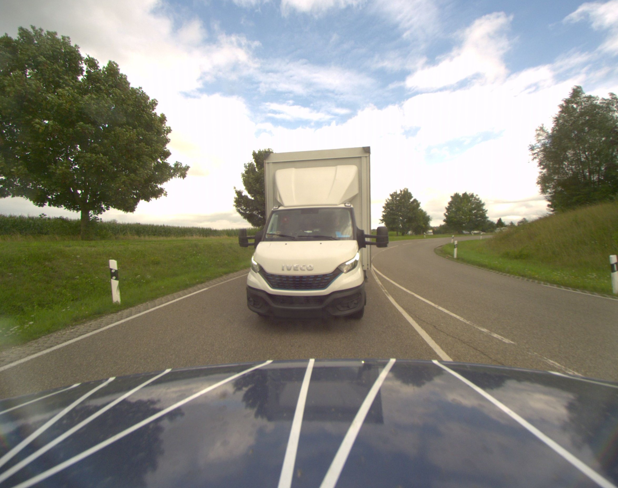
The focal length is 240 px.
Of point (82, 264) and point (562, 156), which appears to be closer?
point (82, 264)

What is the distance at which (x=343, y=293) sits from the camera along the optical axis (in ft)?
12.0

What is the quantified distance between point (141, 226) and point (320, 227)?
29980 millimetres

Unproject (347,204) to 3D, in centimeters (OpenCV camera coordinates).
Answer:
(86, -88, 523)

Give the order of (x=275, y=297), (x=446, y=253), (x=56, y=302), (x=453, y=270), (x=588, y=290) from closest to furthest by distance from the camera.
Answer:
(x=275, y=297) → (x=56, y=302) → (x=588, y=290) → (x=453, y=270) → (x=446, y=253)

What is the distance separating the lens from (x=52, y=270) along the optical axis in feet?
22.2

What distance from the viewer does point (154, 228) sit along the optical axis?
28.6m

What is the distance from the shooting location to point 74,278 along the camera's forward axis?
6906mm

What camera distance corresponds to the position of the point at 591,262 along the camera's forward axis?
33.0ft

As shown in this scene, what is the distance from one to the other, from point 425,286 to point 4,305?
1048 centimetres

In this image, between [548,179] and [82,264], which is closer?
[82,264]

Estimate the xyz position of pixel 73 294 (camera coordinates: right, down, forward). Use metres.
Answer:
(-6.12, 1.31, 6.37)

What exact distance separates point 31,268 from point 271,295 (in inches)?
286

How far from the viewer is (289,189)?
532 cm

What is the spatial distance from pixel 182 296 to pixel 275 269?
15.1 feet

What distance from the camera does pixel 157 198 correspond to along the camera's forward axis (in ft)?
50.7

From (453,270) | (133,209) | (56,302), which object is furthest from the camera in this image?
(133,209)

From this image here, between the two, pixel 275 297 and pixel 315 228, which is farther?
pixel 315 228

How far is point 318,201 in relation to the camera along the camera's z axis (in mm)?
5163

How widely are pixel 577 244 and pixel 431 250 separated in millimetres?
9594

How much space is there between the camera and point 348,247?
13.2ft

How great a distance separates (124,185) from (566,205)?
103ft

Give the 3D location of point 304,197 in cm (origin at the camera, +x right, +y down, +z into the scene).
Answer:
(-10, -106, 537)
